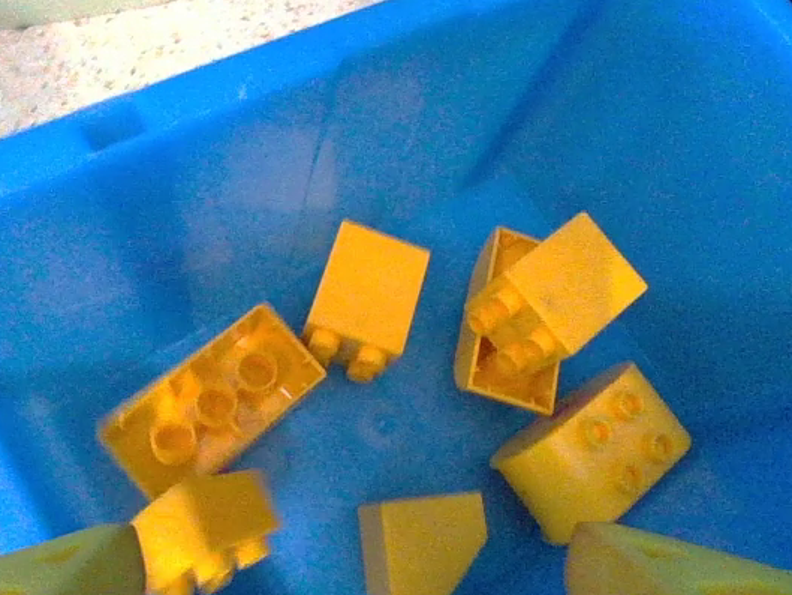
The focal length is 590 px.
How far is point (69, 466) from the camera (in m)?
0.16
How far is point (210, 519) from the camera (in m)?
0.15
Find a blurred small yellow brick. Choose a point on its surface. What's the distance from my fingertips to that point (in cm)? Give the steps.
Where the fingertips would meet: at (353, 553), depth ≈ 9.3 cm
Blurred small yellow brick: at (207, 532), depth ≈ 14.3 cm
Forward = object depth - fingertip depth = 14.3 - 9.3 = 5.0 cm
Right of the fingertips ≈ -3.5 cm
Down from the fingertips ≈ 1.4 cm
Total distance = √(forward² + right² + down²) = √(5.0² + (-3.5)² + 1.4²) = 6.3 cm
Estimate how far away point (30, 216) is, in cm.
10.5
